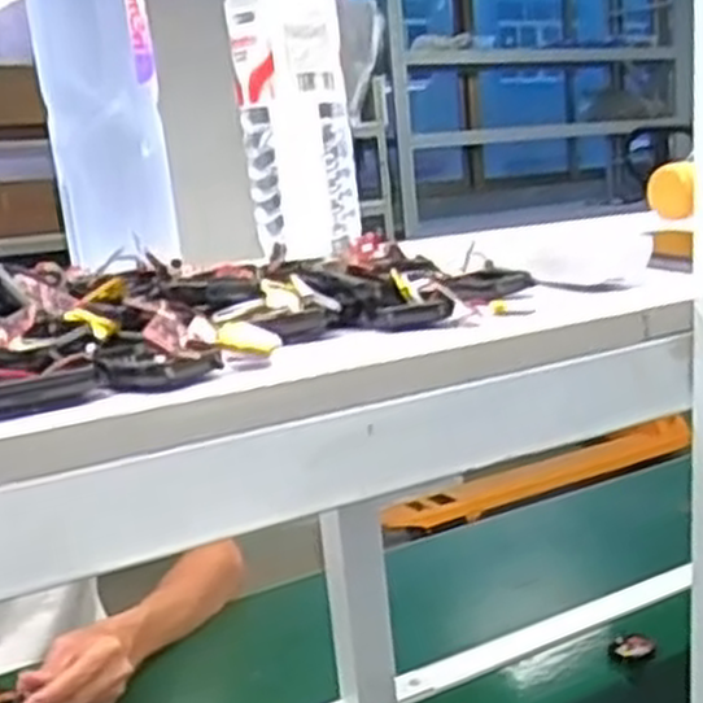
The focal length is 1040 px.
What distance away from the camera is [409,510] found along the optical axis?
2833mm

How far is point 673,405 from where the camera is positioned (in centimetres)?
50.2

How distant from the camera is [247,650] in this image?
3.692 ft

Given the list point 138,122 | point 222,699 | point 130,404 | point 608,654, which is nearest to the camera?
point 130,404

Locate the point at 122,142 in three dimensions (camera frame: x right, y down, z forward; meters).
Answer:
(-0.126, -0.115, 0.620)

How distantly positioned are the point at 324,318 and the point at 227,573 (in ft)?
2.563

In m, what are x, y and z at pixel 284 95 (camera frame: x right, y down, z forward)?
(-0.038, -0.151, 0.652)

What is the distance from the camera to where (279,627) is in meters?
1.130

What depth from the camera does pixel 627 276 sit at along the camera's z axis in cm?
52.9

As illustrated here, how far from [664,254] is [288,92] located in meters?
0.253

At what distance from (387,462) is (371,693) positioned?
0.541m

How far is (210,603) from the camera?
1.134m

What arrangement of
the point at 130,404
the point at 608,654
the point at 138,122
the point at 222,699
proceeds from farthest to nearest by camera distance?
the point at 222,699
the point at 608,654
the point at 138,122
the point at 130,404

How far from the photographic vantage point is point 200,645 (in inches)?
44.26

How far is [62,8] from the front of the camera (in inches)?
23.86

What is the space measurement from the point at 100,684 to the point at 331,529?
24.5cm

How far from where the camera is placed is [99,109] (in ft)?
2.033

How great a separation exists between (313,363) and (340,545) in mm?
483

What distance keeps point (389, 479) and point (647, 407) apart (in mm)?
152

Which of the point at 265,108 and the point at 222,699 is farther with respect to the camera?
the point at 222,699

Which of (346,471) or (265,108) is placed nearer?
(346,471)

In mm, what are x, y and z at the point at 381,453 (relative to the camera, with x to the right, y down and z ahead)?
(12, 41, 416)

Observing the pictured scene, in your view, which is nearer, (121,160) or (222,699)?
(121,160)
